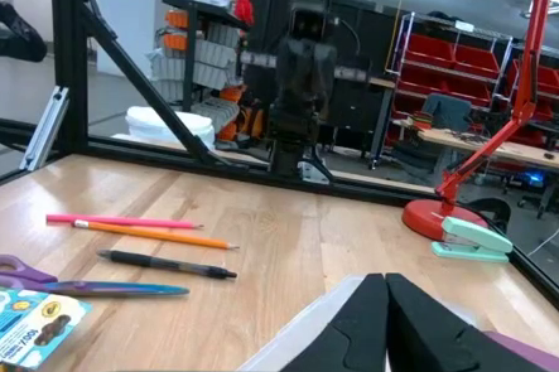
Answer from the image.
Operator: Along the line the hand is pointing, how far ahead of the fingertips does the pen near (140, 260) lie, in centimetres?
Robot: 28 cm
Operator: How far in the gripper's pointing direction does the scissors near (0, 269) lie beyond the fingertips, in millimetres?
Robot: 229 mm
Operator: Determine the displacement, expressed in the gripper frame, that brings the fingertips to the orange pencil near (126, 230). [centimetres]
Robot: Left by 26 cm, then down by 12 cm, then forward by 34 cm
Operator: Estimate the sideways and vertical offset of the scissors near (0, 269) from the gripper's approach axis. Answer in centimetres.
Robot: Left by 32 cm, then down by 11 cm
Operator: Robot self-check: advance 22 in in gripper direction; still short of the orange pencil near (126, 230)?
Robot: No
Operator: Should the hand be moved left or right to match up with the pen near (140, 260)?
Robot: Left
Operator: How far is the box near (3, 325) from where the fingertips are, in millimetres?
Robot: 291 mm
